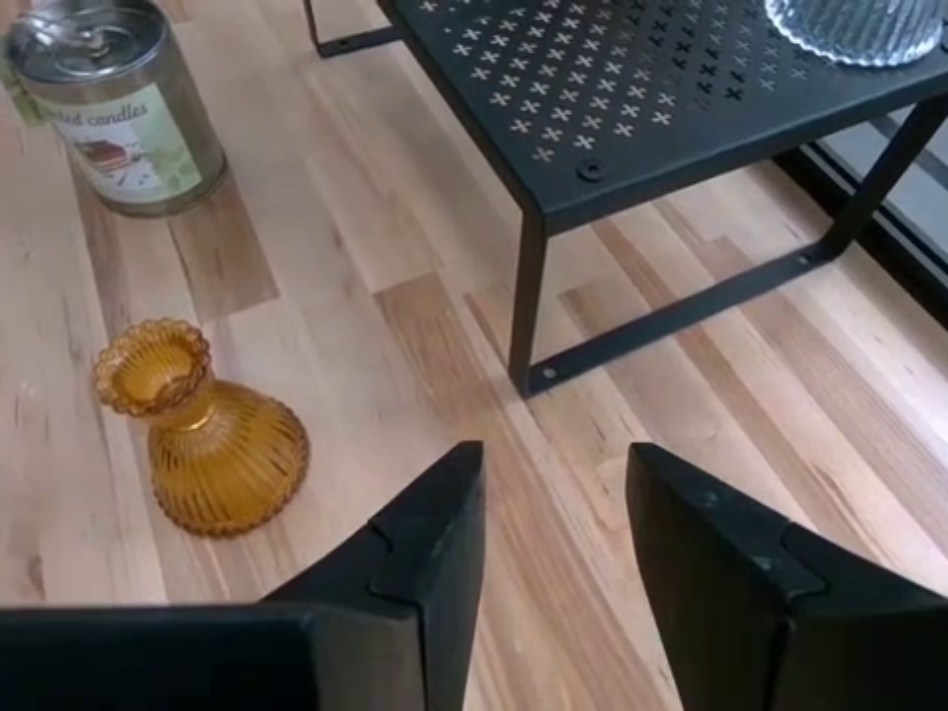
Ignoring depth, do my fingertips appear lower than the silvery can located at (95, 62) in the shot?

yes

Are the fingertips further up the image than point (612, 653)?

yes

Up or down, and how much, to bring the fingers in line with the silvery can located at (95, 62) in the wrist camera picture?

up: 8.2 centimetres

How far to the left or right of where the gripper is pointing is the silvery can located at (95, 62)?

left: 20.8 centimetres

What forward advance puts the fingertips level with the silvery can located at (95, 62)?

around 23.9 centimetres

